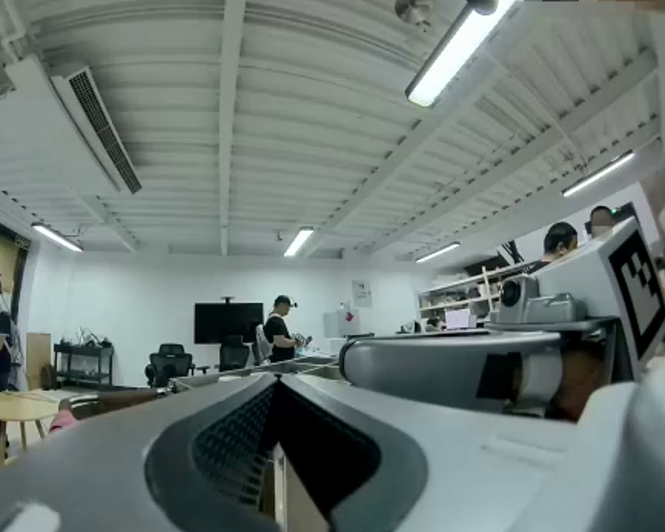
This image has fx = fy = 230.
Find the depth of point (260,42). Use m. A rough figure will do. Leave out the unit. 1.11
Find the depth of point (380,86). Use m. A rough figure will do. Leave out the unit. 1.65
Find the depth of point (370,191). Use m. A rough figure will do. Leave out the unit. 2.81
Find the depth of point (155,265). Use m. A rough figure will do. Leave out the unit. 3.19
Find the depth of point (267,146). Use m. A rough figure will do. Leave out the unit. 1.99
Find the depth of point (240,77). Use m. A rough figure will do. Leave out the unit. 1.30
